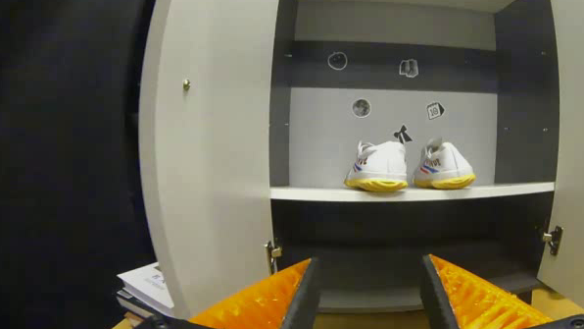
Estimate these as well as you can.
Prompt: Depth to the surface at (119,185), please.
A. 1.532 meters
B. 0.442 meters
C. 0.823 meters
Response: C

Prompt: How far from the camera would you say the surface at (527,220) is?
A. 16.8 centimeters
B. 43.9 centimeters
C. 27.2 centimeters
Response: B

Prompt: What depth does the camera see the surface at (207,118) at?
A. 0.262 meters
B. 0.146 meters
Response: A

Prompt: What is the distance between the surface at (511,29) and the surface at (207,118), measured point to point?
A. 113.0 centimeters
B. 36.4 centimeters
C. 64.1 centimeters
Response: C

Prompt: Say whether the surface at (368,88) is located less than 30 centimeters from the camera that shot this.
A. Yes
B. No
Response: B

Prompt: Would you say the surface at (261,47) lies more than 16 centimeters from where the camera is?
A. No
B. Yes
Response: B

